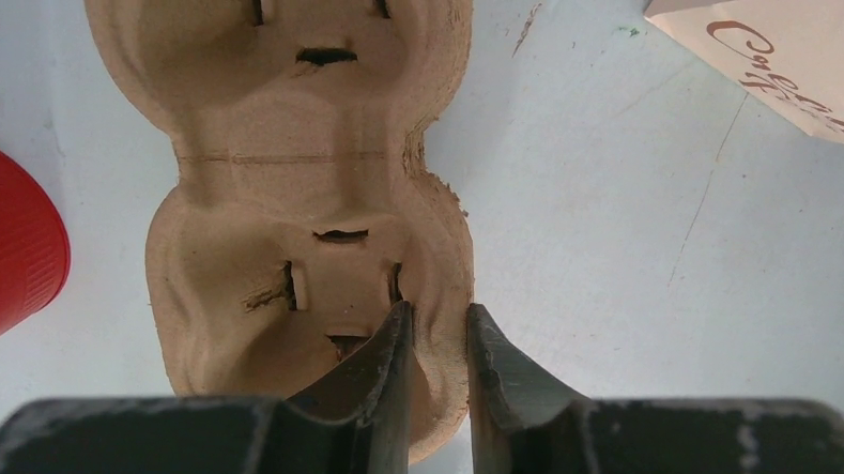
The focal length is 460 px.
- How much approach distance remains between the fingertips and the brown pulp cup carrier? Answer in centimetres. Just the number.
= 1.7
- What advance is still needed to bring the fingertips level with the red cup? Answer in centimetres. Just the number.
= 6.0
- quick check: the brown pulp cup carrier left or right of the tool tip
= left
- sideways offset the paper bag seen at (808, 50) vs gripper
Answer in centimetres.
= 11.1 right
